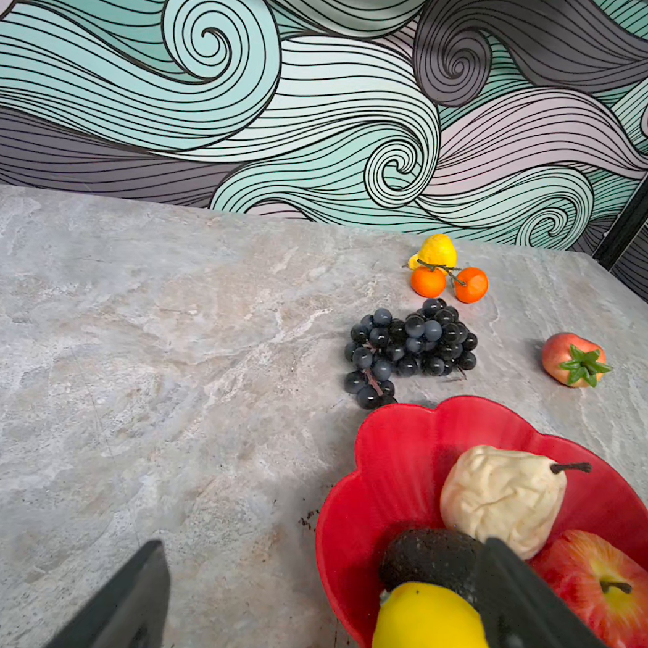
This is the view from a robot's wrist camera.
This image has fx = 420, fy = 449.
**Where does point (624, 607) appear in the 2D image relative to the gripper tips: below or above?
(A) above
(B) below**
(B)

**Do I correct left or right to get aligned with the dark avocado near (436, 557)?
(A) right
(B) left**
(A)

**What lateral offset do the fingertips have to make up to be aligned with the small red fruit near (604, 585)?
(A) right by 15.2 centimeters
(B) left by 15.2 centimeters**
(A)

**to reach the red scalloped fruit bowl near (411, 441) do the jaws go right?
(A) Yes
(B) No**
(A)

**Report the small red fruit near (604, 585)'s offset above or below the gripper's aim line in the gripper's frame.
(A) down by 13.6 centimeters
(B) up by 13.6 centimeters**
(A)

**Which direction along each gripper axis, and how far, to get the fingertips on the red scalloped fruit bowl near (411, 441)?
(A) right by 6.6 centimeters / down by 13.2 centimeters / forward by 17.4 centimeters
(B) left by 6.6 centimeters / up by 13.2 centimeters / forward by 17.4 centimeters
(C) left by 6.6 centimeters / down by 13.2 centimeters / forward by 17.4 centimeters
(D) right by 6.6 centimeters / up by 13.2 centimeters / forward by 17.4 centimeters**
(A)

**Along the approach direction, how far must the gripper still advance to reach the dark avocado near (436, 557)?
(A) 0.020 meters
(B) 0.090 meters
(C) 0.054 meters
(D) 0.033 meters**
(B)

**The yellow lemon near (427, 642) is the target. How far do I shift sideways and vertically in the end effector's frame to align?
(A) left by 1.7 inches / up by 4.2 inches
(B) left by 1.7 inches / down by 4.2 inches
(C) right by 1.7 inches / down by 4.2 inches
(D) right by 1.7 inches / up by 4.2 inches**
(C)

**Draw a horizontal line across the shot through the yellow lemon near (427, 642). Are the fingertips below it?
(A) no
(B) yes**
(A)

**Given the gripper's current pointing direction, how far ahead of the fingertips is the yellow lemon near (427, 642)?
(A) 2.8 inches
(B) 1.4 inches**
(B)

